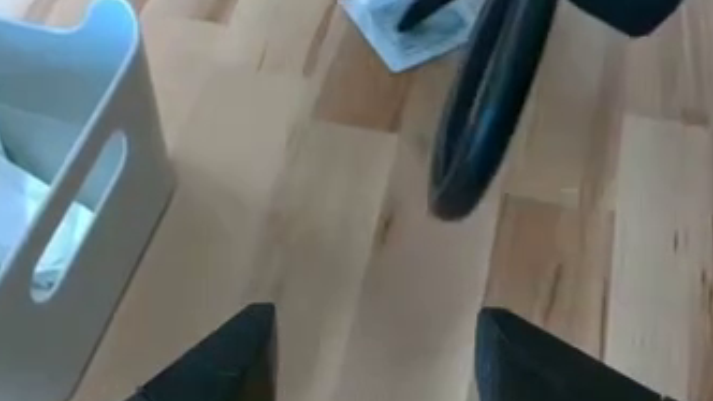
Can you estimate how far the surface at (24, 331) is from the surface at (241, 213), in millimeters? 101 mm
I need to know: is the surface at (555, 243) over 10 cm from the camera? Yes
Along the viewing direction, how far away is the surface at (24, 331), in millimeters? 192 mm
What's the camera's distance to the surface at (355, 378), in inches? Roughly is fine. 9 in
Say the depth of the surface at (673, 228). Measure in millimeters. 268 mm
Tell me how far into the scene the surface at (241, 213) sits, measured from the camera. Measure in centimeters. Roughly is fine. 27 cm
